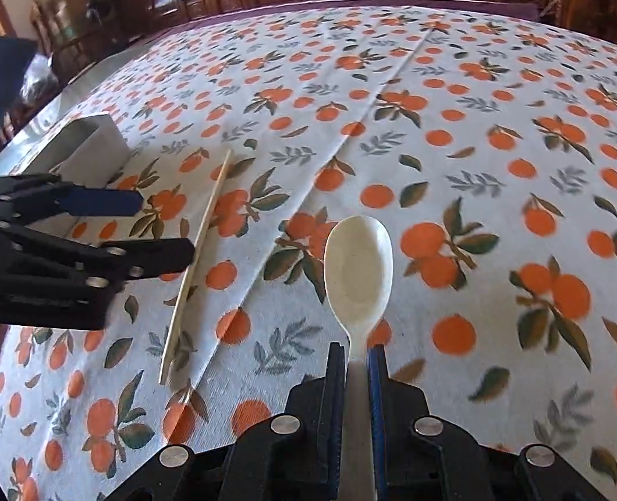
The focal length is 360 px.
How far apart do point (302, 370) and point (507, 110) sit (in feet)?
0.865

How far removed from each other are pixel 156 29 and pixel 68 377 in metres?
2.026

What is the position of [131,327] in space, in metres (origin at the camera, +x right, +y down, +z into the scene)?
(-0.114, 0.047, 0.206)

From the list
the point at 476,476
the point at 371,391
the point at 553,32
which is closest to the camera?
the point at 476,476

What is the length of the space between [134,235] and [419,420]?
254 millimetres

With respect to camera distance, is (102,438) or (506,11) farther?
(506,11)

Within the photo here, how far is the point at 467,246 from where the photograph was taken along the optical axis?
0.184m

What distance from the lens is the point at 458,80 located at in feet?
0.989

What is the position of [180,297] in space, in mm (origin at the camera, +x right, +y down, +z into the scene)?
(-78, 28, 207)

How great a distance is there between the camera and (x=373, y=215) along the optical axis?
0.214 meters

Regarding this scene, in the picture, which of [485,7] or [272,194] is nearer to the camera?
[272,194]

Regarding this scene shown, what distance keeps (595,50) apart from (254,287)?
54.6 cm

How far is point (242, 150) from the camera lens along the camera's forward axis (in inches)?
11.57

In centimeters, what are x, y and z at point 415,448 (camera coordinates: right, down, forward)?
(2.4, 4.6, 7.1)

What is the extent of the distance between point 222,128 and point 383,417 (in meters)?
0.314

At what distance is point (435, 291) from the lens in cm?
17.3

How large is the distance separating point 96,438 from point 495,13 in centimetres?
113.8

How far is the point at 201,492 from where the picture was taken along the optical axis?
2.56 inches

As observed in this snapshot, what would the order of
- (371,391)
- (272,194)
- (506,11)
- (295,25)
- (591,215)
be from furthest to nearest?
(506,11) > (295,25) > (272,194) > (591,215) > (371,391)

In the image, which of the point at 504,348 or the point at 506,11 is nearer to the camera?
the point at 504,348

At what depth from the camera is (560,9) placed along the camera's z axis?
0.538 meters

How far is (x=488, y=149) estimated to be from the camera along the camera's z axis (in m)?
0.230

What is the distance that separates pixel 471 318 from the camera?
159mm
